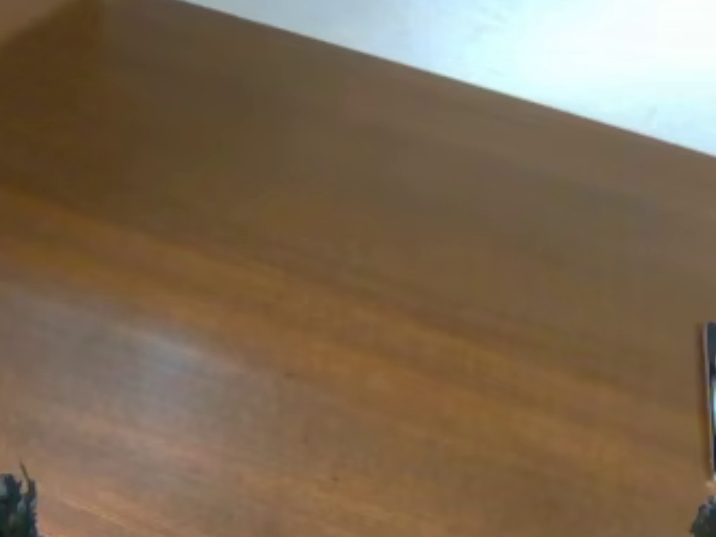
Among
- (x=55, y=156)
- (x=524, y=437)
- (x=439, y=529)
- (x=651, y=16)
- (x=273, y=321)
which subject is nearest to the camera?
(x=439, y=529)

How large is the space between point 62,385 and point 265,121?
1.195 feet

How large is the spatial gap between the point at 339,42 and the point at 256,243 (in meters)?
0.39

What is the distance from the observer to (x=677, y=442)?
0.51m

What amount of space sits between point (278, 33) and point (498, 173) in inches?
13.37

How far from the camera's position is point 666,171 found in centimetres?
78.8

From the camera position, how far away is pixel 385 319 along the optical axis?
55.0 centimetres

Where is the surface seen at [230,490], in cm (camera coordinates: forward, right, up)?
(42.7, -7.7, -13.3)

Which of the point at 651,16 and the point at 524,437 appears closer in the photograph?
the point at 524,437

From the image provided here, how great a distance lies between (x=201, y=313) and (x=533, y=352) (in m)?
0.26

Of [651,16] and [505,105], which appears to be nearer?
[651,16]

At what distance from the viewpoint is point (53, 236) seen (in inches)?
22.00

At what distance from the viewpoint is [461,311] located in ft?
1.88

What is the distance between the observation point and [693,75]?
2.570 feet

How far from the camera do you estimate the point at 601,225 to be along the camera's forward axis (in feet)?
2.26

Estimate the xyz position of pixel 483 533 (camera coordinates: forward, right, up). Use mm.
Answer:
(431, 78, -163)

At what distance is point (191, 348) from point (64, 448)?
0.11m

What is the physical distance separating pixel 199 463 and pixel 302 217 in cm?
25.7

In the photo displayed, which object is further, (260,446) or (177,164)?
(177,164)

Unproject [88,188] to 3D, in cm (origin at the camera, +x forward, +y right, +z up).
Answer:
(60.7, -22.8, 6.7)

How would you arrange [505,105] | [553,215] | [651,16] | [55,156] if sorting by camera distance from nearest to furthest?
[55,156], [553,215], [651,16], [505,105]

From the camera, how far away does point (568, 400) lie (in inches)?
20.46

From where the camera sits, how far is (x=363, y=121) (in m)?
0.76
